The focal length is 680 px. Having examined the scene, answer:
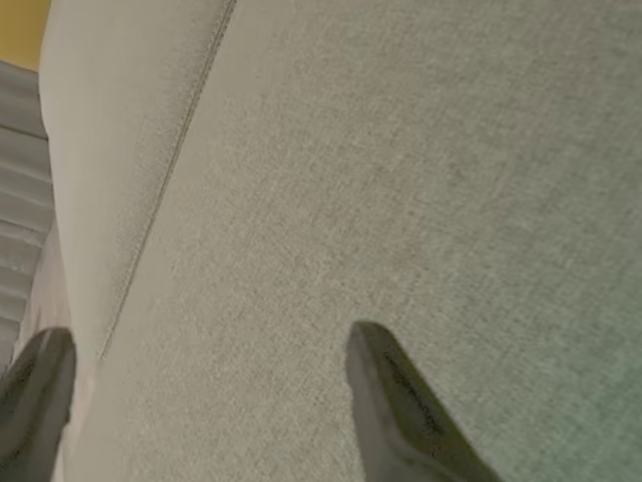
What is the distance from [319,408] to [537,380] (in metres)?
0.070

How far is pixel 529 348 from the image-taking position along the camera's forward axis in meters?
0.149

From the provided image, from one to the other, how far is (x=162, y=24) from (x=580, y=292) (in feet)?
1.882

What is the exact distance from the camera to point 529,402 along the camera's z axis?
14.5cm

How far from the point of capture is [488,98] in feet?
0.583

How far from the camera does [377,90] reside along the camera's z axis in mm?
218

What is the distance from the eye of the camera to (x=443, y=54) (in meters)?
0.196

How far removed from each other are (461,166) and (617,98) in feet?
0.128

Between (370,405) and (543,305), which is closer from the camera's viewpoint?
(370,405)

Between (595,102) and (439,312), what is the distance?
0.056m

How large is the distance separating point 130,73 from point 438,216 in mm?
575

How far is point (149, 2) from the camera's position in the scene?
27.42 inches

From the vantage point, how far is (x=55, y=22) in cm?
202.6

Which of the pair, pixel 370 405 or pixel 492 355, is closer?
pixel 370 405

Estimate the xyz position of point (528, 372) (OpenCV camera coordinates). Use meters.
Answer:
(0.042, 0.027, 0.147)

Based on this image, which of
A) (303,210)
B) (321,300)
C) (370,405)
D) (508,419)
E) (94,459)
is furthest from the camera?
(94,459)

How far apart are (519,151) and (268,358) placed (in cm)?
10.4

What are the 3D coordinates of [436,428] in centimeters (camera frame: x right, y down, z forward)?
(1.5, 2.4, 9.0)

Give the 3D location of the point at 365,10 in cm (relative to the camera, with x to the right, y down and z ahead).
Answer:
(1.4, -7.7, 24.1)

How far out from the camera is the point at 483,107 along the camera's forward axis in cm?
17.8

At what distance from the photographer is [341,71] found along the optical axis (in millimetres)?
241

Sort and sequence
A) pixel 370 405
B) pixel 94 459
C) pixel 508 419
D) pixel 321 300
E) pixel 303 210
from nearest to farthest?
pixel 370 405 < pixel 508 419 < pixel 321 300 < pixel 303 210 < pixel 94 459
